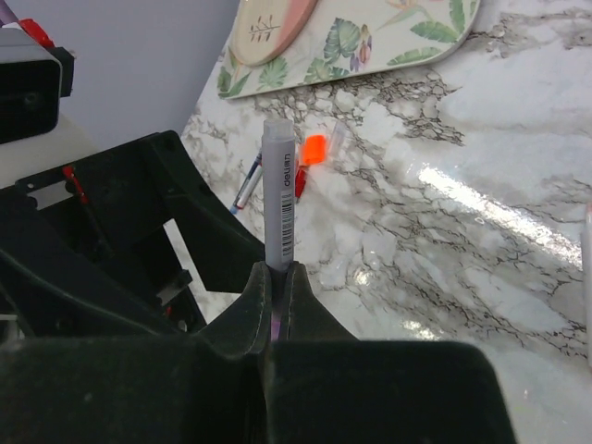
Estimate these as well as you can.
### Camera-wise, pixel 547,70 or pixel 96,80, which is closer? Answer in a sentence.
The closer one is pixel 547,70.

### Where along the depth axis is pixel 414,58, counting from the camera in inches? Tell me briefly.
14.5 in, roughly.

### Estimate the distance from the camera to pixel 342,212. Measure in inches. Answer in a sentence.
The camera is 15.7 in from pixel 342,212.

